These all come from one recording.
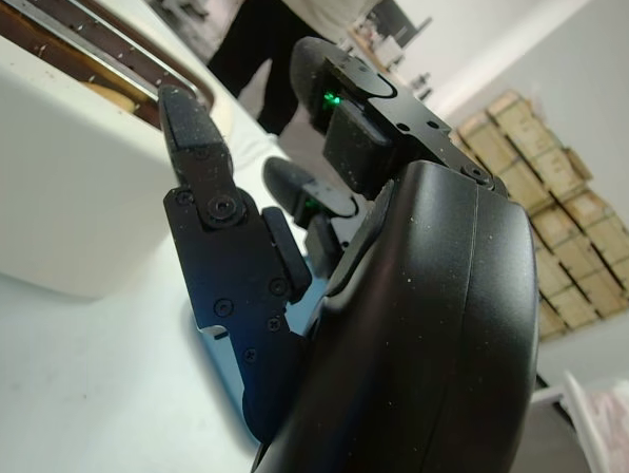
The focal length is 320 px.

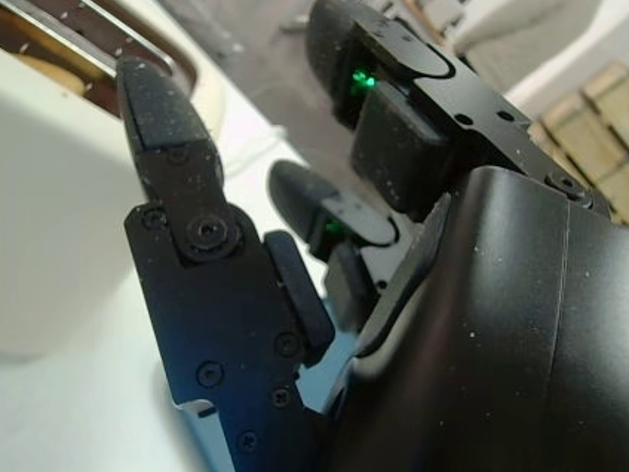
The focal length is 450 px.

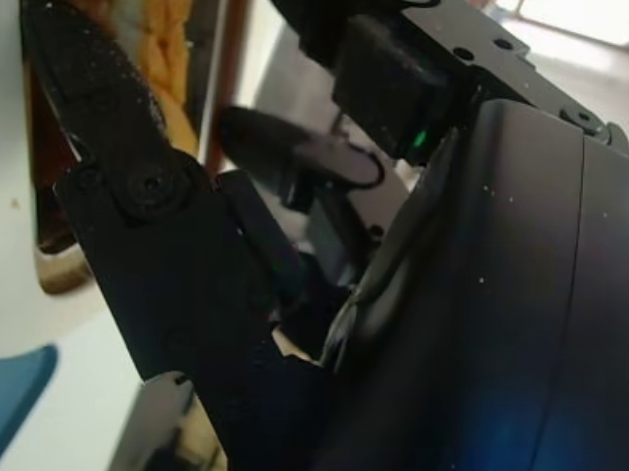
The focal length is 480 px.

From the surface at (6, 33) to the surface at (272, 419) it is 0.084 m.
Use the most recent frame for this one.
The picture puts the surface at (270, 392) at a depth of 0.068 m.
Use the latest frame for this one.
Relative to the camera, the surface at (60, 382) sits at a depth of 0.433 m.
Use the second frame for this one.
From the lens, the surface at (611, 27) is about 2.336 m away.
